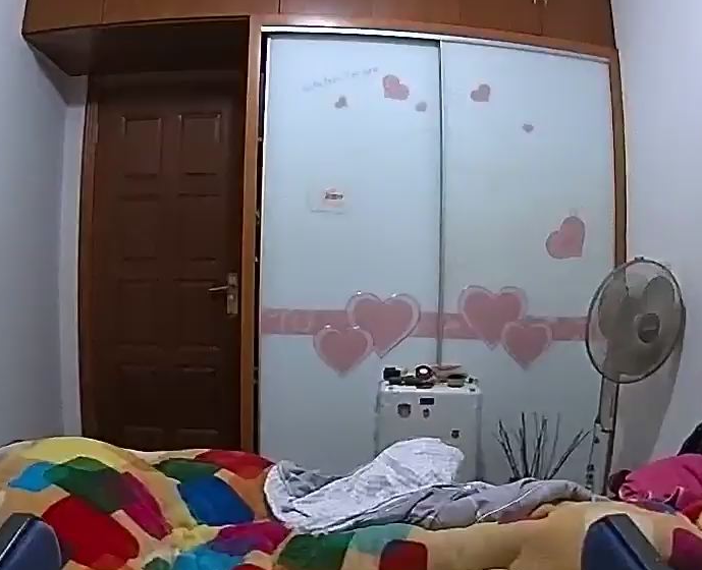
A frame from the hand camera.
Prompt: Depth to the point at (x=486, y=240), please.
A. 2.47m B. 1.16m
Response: A

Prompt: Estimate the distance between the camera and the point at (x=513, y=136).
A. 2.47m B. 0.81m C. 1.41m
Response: A

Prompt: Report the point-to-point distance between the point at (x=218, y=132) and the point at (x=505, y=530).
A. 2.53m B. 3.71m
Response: A

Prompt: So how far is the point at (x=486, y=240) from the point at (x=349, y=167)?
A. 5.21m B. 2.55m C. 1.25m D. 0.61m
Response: D

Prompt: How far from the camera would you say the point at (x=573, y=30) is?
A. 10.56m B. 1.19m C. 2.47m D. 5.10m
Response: C

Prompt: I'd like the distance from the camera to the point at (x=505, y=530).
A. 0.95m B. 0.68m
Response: A

